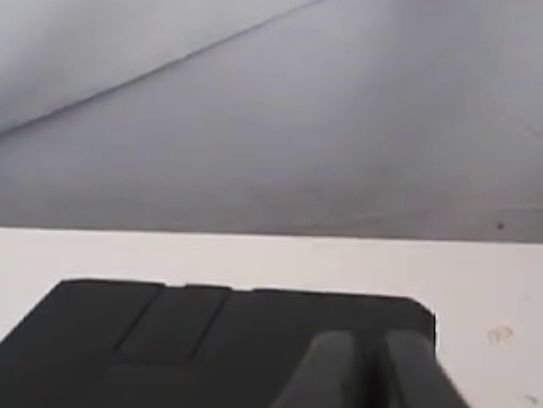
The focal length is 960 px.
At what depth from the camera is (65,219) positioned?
1080 mm

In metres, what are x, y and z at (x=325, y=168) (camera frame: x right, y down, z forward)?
(0.057, -0.037, 1.016)

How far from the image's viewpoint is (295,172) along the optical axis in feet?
3.35

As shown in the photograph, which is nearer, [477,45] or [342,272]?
[342,272]

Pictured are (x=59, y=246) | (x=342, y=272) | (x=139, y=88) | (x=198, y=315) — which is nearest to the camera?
(x=198, y=315)

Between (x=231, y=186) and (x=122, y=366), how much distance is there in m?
0.57

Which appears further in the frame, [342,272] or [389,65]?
[389,65]

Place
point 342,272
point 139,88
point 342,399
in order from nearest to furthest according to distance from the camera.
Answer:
point 342,399, point 342,272, point 139,88

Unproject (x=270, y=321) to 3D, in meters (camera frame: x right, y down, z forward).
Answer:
(0.000, 0.062, 0.509)

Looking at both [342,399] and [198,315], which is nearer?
[342,399]

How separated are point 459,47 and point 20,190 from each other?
49.4cm

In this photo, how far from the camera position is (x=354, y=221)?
40.75 inches

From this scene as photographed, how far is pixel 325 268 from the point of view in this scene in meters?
0.68

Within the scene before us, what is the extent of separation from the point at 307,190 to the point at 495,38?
25.3 centimetres

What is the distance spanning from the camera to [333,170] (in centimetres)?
101.5

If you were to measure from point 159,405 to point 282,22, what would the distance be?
23.16 inches

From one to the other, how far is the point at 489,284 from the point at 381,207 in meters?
0.38

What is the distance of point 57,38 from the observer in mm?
987

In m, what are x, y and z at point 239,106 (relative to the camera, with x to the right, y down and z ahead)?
(-0.033, -0.101, 1.000)

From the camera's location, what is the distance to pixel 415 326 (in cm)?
49.5

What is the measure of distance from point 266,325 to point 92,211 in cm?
60.1

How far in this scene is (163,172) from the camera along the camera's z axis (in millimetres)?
1041

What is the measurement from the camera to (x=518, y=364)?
0.56 m
